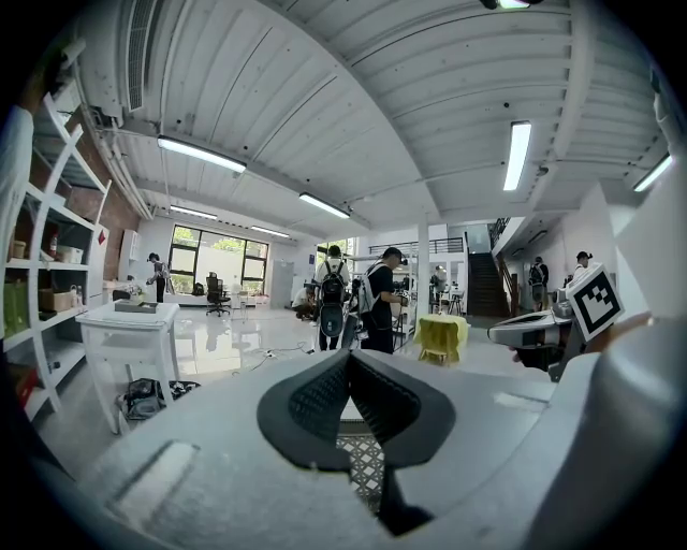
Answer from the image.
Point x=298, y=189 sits two hundred sixty-eight centimetres from the camera.
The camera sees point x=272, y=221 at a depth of four hundred fourteen centimetres.
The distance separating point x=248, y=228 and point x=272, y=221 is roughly one hundred four centimetres.
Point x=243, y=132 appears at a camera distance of one hundred forty-eight centimetres.
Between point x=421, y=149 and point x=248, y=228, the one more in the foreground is point x=421, y=149.
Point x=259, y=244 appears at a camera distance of four hundred seventy-four centimetres.
